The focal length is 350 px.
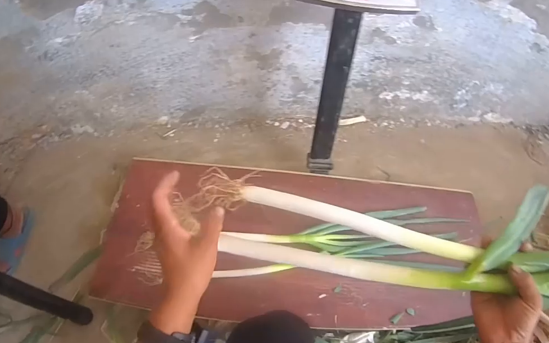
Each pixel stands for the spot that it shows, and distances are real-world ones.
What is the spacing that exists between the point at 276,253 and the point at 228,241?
0.068 meters

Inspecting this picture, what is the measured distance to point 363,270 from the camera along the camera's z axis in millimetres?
356

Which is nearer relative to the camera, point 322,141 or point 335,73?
point 335,73

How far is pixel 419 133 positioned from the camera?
120.0 cm

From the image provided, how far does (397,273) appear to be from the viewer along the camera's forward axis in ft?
1.131

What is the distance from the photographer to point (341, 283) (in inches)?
28.29

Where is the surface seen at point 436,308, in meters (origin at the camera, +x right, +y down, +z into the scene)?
(0.378, 0.322, 0.704)

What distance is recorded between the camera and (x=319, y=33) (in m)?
0.919

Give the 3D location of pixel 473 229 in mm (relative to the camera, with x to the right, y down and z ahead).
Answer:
(546, 156, 829)

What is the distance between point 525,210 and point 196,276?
383 mm

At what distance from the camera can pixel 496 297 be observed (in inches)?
12.55

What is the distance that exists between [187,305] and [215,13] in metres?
0.764

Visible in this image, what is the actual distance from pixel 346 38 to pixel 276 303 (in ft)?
1.854

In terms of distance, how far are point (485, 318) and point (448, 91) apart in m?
0.997

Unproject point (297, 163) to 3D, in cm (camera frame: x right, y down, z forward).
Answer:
(7.0, -2.4, 104.0)

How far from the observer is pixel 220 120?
1159mm

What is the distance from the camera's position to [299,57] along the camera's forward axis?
3.237ft

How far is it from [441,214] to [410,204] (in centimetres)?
9.1

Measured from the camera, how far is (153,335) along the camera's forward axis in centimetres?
30.9
